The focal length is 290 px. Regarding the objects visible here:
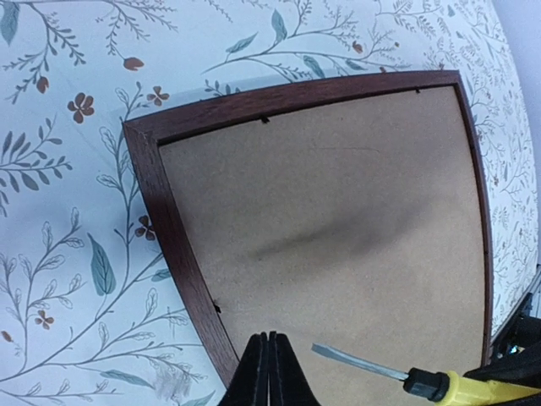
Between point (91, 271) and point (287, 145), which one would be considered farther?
point (287, 145)

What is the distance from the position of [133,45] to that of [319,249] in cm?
17.5

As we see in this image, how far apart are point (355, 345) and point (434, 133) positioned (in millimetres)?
202

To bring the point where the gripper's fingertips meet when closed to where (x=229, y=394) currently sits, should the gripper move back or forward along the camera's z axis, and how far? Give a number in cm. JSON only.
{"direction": "back", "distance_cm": 3.5}

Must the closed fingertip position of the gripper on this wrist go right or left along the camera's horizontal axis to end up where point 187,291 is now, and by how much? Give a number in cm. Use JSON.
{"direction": "left", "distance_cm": 4.3}

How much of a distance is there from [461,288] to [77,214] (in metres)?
0.358

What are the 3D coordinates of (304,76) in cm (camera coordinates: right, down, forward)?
(2.6, -8.6, 19.0)

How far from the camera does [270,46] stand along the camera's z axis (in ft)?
0.589

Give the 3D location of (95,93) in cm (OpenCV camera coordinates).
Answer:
(-9.8, -6.0, 13.6)

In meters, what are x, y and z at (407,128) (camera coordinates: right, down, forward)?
(0.118, -0.060, 0.221)

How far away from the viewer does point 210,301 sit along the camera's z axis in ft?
0.487

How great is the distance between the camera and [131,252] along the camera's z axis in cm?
14.6

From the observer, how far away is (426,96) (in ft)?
0.771

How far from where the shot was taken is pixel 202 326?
5.77 inches

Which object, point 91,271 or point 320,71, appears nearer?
point 91,271

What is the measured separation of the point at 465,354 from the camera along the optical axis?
0.280 metres

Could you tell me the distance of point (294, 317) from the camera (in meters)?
0.176

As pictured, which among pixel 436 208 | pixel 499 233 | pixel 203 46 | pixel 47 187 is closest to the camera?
pixel 47 187

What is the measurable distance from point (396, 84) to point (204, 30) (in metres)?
0.155

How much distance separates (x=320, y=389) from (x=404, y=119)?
0.228 m

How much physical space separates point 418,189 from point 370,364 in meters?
0.163

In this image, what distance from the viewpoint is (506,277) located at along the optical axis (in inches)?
13.56

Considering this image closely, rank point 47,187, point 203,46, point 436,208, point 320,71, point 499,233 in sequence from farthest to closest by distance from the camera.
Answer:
point 499,233 → point 436,208 → point 320,71 → point 203,46 → point 47,187

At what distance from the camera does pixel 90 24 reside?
0.132m

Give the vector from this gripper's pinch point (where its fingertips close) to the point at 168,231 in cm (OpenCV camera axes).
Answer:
(-5.1, -3.5, 4.7)

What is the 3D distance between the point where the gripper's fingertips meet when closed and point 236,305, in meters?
0.071

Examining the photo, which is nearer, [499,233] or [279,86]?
[279,86]
